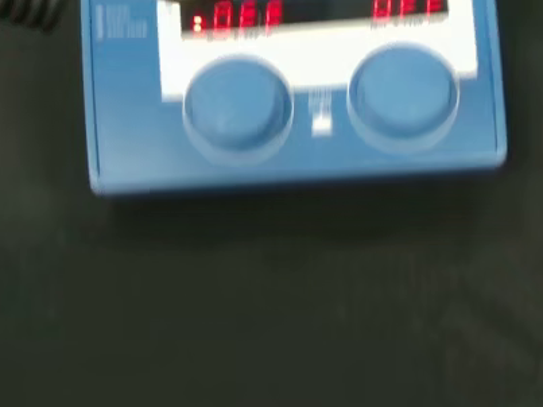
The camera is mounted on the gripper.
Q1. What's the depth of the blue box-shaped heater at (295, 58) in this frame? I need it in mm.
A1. 365 millimetres

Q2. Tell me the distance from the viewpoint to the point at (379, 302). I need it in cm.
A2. 36.2 centimetres

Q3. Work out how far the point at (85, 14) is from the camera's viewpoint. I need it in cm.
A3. 38.5 centimetres

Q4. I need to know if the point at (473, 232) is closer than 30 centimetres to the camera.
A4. no

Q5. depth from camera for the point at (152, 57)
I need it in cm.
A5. 37.5 centimetres

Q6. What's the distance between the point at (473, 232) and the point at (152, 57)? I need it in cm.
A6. 16.4 centimetres

